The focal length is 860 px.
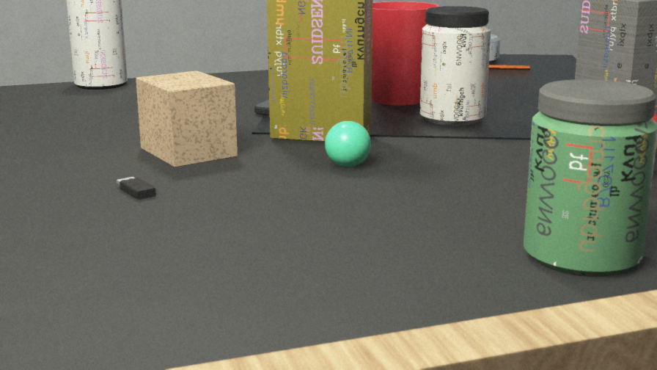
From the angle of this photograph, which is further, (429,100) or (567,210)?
(429,100)

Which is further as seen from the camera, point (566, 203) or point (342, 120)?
point (342, 120)

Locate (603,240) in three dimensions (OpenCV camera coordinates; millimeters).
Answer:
(163, 33, 511)

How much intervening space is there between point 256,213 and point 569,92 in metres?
0.244

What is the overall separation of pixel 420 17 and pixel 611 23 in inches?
8.72

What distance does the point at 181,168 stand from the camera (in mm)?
747

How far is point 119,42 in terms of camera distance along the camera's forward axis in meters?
1.071

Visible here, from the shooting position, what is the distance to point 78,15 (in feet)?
3.427

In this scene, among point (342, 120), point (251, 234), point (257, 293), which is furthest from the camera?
point (342, 120)

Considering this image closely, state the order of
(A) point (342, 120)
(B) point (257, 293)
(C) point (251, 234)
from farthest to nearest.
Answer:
(A) point (342, 120), (C) point (251, 234), (B) point (257, 293)

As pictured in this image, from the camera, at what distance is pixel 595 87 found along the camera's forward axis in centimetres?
52.5

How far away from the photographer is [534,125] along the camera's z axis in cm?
52.4

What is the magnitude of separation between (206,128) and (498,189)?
25.9cm

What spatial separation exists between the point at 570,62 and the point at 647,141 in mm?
769

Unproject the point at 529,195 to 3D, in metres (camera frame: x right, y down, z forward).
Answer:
(0.126, 0.007, 0.538)

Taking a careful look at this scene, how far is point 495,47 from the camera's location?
122.9 cm

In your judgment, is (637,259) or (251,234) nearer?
(637,259)

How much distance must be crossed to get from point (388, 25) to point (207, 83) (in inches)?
10.29

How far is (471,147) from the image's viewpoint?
0.810 meters

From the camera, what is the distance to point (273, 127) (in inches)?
32.70

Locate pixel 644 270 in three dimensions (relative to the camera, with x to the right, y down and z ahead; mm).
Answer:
(196, 53, 533)

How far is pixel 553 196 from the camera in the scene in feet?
1.692

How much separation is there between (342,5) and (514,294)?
0.370m
